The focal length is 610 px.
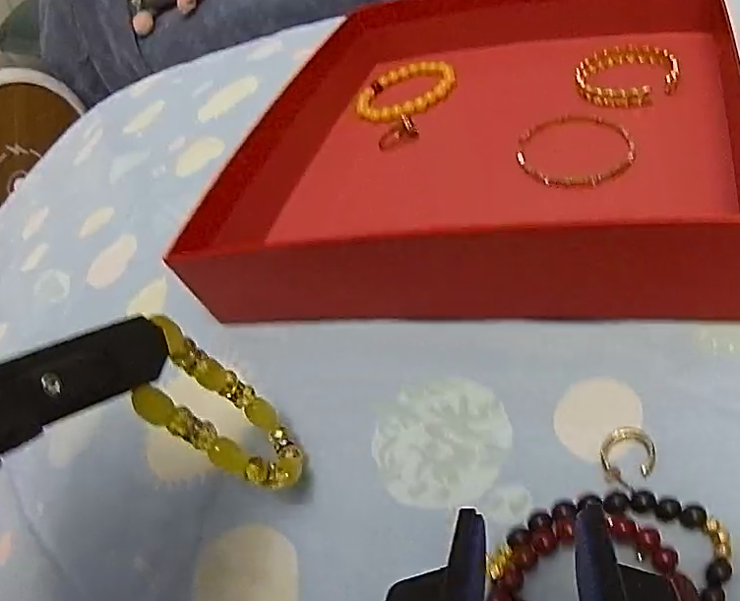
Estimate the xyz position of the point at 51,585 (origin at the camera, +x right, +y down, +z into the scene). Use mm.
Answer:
(-163, 125, 244)

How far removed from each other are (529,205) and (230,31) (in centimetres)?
97.5

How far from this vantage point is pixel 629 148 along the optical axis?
0.268 meters

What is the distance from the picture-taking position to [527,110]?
0.319 metres

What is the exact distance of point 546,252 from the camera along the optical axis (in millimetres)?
191

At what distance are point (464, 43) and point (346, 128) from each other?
0.102 meters

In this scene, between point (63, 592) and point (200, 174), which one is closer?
point (63, 592)

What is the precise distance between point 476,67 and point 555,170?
134 mm

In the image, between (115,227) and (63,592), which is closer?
(63,592)

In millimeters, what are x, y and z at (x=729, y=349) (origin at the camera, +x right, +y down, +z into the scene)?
(121, 15, 181)

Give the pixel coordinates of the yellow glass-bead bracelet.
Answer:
[218, 423]

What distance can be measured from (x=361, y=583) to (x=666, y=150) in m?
0.229

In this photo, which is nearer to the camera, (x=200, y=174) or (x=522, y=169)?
(x=522, y=169)

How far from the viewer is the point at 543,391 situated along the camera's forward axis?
0.664 ft

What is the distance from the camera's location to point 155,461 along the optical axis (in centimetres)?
26.1

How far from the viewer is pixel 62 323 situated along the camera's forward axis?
383mm

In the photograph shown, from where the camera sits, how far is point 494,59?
373 millimetres

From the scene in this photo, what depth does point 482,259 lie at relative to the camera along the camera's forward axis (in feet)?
0.669

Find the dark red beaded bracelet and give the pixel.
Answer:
(664, 553)
